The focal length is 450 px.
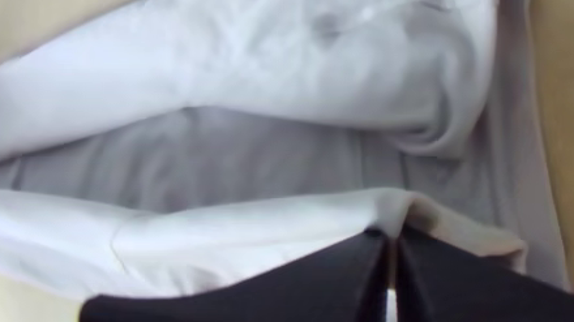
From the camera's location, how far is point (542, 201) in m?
0.179

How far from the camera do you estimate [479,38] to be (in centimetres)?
16.9

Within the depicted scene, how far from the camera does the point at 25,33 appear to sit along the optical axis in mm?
382

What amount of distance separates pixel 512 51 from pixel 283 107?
11.5cm

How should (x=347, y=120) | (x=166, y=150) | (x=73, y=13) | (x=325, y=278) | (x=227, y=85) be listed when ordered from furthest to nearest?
1. (x=73, y=13)
2. (x=166, y=150)
3. (x=227, y=85)
4. (x=347, y=120)
5. (x=325, y=278)

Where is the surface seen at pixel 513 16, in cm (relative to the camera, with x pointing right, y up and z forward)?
(10.3, 6.7, 18.1)

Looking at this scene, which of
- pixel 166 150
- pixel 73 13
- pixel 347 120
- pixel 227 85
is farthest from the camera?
pixel 73 13

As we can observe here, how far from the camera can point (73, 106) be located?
1.018 feet

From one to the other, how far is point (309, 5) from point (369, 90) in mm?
53

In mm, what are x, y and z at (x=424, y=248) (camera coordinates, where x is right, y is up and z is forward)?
(27, -18, 84)

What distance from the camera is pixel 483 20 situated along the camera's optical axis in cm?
16.6

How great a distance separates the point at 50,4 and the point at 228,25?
24.3cm

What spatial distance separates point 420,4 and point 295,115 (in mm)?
82

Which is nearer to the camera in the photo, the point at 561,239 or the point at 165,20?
the point at 561,239

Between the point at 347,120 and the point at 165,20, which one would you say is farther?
the point at 165,20

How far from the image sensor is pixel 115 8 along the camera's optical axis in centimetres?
30.9

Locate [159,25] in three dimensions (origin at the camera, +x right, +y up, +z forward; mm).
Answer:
(-79, 78, 255)

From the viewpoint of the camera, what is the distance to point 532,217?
181 millimetres

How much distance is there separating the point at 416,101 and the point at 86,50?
234 millimetres

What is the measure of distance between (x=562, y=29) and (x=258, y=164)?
0.171 meters

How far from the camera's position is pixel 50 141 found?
13.19 inches

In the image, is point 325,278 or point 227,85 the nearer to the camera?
point 325,278

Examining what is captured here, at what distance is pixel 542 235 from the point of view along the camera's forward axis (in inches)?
7.04
